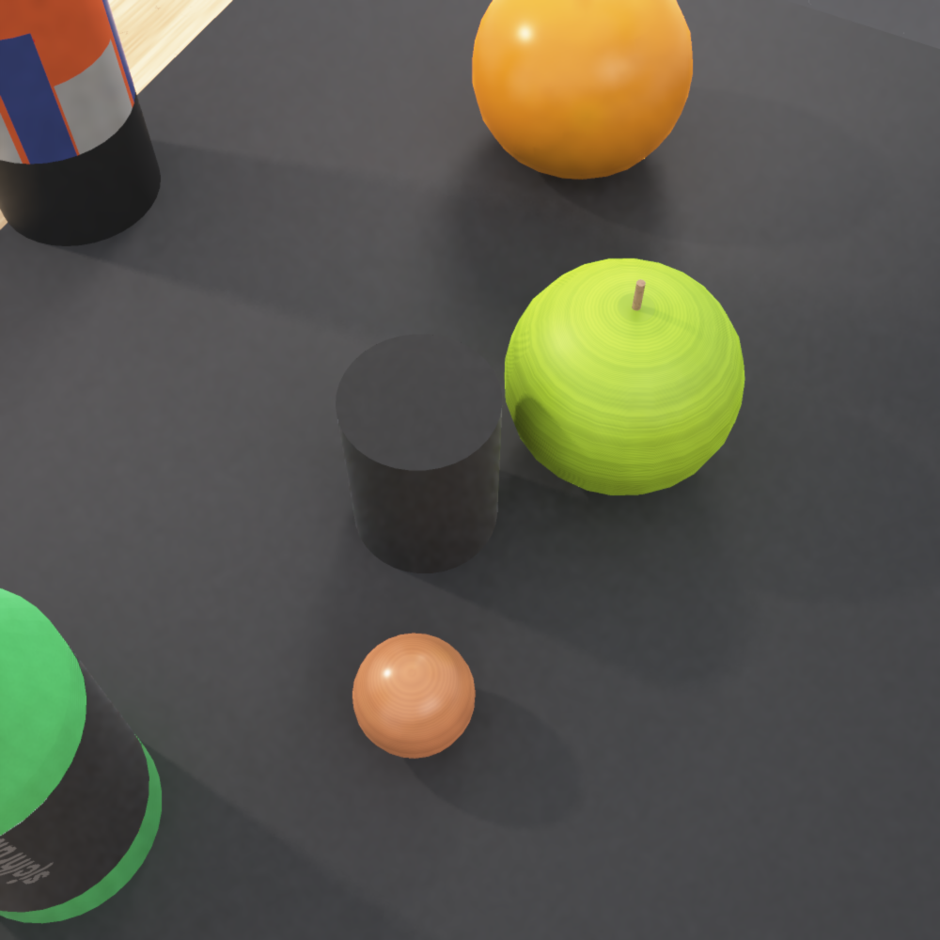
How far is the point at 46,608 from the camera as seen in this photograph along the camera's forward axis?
34.2 centimetres

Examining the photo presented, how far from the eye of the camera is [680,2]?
0.49 m

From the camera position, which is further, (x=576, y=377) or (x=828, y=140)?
(x=828, y=140)

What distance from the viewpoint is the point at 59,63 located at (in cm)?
35.8

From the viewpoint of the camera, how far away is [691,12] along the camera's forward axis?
48.8cm

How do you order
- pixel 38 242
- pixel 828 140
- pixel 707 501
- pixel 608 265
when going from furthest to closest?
pixel 828 140
pixel 38 242
pixel 707 501
pixel 608 265

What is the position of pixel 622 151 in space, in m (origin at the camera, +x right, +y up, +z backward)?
(0.053, 0.111, -0.400)

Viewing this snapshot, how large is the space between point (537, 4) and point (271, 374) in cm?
15.2

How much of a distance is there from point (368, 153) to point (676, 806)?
0.27m

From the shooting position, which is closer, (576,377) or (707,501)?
(576,377)

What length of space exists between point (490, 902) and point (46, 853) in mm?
112

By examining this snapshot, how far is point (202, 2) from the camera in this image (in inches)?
19.37

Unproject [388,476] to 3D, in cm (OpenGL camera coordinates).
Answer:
(-2.1, -0.2, -30.3)

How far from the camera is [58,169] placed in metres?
0.39

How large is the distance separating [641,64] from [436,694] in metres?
0.22

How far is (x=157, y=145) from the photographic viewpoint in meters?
0.45

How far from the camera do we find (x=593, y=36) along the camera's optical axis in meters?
0.38

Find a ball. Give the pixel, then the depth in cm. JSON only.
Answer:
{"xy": [414, 696], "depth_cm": 29.5}
